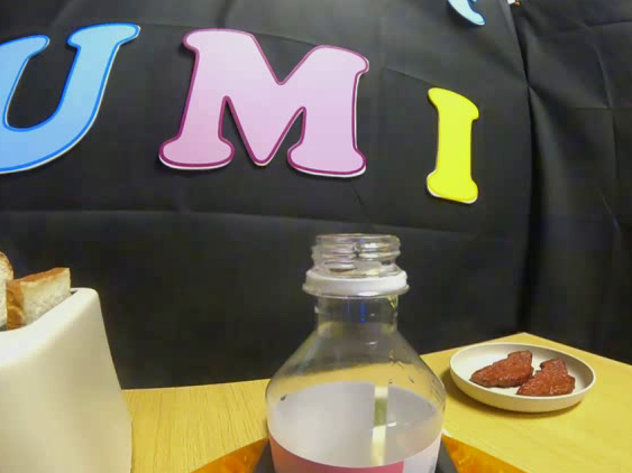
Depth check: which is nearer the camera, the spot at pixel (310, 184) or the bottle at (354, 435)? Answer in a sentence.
Of the spot at pixel (310, 184) and the bottle at (354, 435), the shallower in depth is the bottle at (354, 435).
